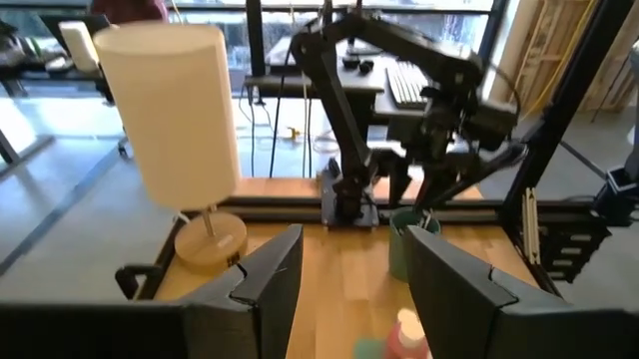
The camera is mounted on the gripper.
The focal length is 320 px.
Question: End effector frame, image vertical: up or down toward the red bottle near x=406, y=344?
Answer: down

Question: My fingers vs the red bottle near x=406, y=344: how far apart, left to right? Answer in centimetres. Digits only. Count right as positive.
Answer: 8.2

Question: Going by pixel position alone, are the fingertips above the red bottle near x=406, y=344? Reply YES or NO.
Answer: YES

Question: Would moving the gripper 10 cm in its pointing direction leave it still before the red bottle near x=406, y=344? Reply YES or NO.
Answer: YES

